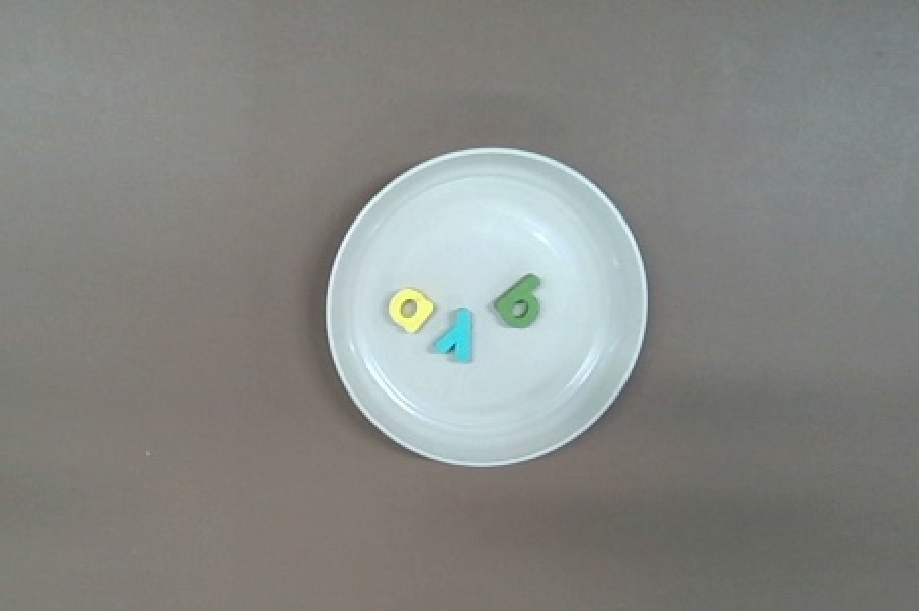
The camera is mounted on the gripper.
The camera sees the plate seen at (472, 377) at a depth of 51.3 cm.
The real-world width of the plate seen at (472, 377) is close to 19.8 cm.
